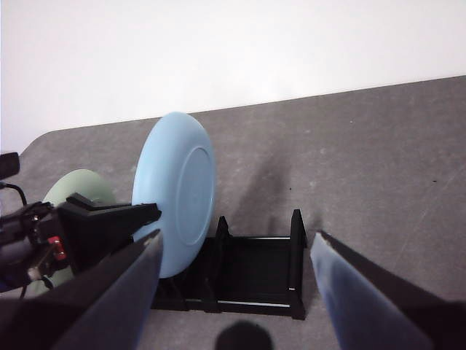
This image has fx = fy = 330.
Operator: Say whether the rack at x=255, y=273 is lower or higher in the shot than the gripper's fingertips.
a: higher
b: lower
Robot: b
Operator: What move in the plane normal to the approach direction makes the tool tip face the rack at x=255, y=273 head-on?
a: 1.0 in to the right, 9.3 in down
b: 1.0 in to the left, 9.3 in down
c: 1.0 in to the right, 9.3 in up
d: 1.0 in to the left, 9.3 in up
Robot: a
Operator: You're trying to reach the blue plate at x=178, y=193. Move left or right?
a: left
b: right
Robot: a
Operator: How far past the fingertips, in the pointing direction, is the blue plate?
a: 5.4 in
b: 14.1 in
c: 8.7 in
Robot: c
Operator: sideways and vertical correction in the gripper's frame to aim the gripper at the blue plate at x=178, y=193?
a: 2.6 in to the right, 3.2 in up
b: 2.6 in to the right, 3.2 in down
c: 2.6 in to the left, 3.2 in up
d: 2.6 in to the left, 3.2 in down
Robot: d
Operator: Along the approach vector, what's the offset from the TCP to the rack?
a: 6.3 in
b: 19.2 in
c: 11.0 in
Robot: c
